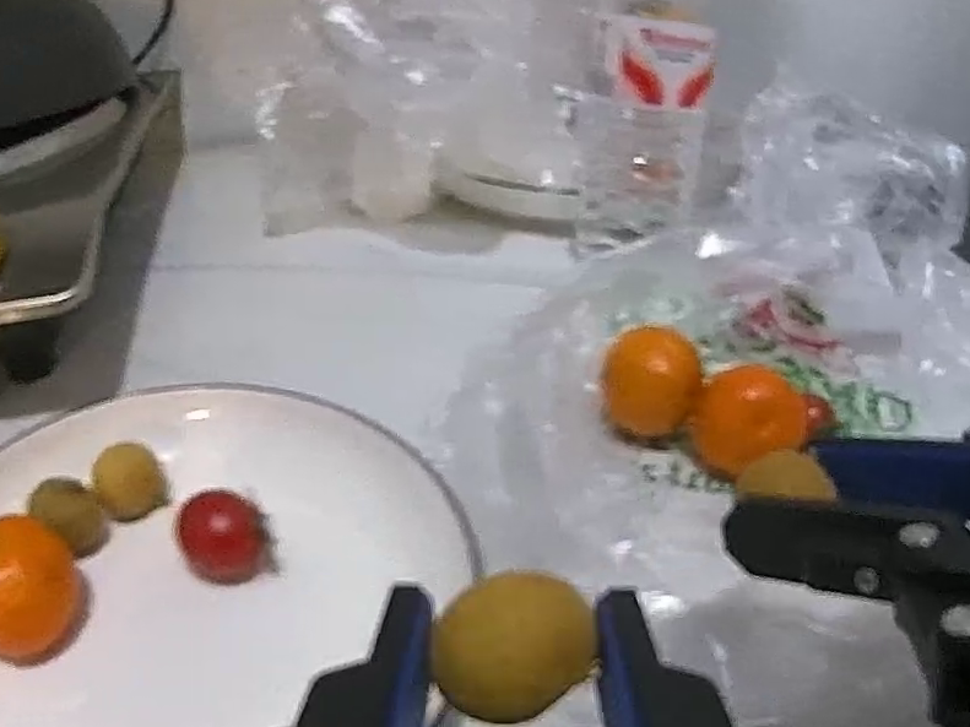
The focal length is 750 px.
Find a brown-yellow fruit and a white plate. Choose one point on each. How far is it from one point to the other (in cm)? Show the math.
Brown-yellow fruit: pixel (516, 638), depth ≈ 10.6 cm
White plate: pixel (177, 671), depth ≈ 18.8 cm
Offset across the image ≈ 10.1 cm
Depth offset = 18.8 - 10.6 = 8.2 cm
Distance = √(offset across the image² + depth offset²) = √(10.1² + 8.2²) = 13.0 cm
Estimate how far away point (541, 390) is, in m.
0.244
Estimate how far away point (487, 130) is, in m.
0.411
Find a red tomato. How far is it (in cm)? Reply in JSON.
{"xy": [223, 538], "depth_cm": 20.5}
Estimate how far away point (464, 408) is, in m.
0.291
